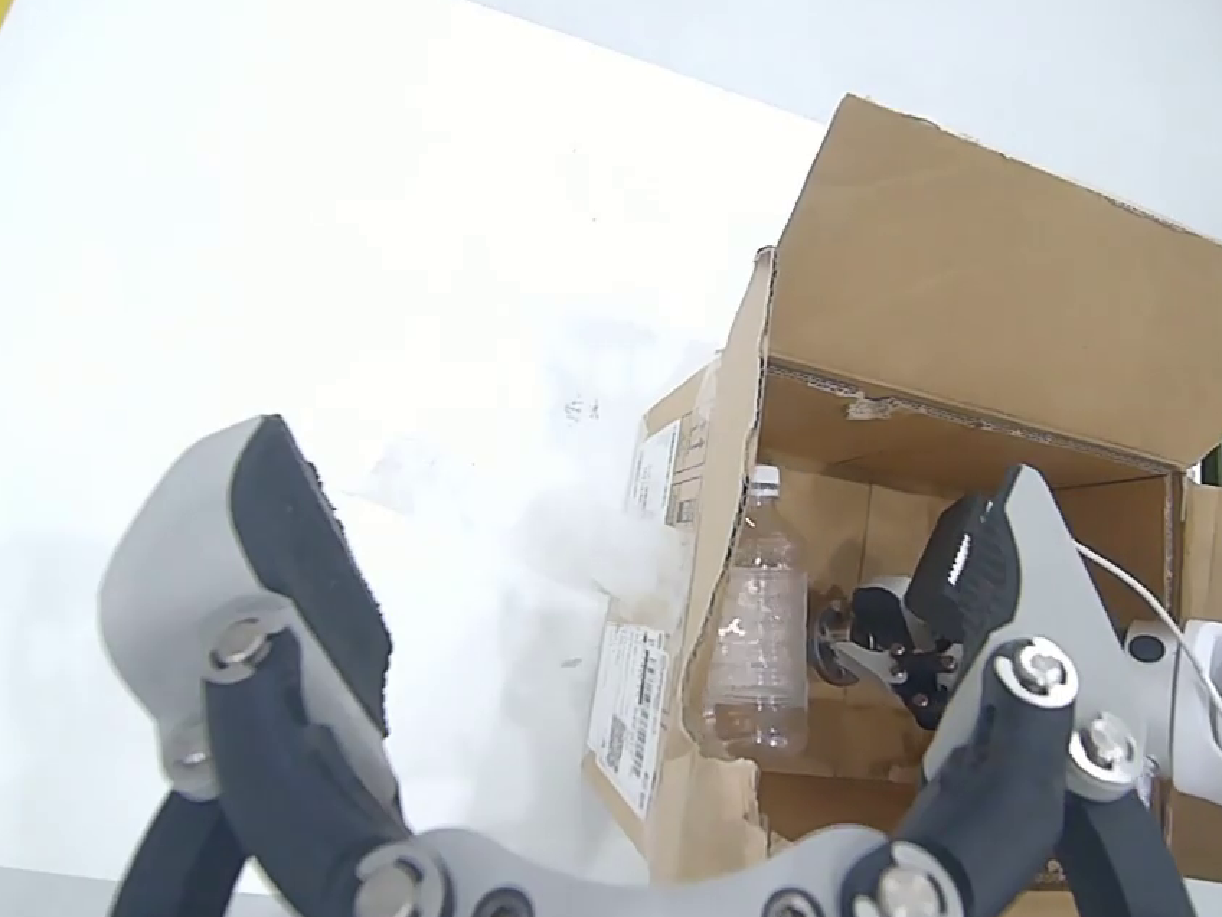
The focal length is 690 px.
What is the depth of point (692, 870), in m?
0.201
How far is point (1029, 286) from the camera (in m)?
0.323
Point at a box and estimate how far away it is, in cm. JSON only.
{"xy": [947, 317], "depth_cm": 33.1}
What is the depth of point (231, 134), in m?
0.432
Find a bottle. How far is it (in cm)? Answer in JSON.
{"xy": [755, 708], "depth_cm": 42.0}
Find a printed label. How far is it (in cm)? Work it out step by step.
Pixel: (633, 661)
Opposite edges: (619, 793), (634, 626)
Apparent size = sqrt((634 - 619)**2 + (793 - 626)**2) = 168 px
Physical size ~ 8.4 cm
Depth = focal length * physical size / apparent size = 690 * 8.4 / 168 = 34.5 cm
